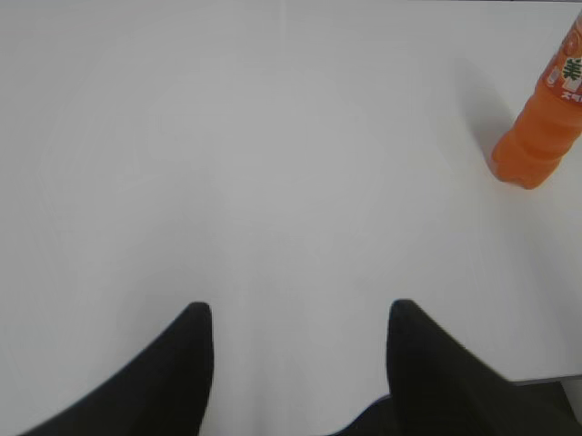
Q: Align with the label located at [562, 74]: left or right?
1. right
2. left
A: 1.
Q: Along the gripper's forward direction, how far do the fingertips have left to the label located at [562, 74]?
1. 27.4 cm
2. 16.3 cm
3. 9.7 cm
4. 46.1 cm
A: 1.
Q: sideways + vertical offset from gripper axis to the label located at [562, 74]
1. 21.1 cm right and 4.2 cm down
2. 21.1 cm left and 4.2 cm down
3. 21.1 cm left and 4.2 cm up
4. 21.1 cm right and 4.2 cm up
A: 4.
